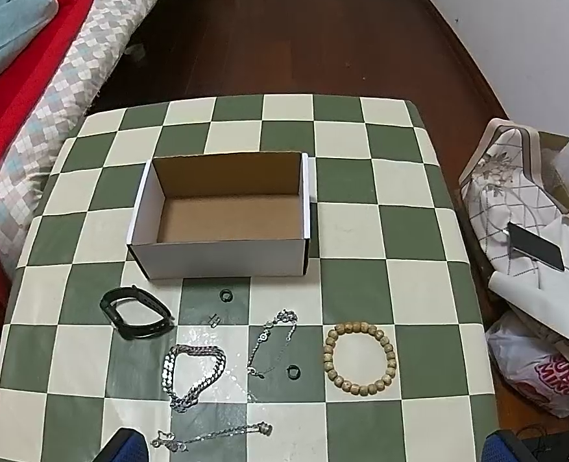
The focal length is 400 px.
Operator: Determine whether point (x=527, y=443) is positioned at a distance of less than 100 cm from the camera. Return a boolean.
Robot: True
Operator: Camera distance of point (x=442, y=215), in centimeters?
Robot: Approx. 48.1 cm.
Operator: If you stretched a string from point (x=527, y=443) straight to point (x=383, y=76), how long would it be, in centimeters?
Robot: Approx. 131.4 cm.
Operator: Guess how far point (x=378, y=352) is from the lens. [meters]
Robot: Approx. 0.379 m.
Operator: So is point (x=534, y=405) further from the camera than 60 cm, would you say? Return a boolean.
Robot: True
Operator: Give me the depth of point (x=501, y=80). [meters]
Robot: Approx. 1.238 m.
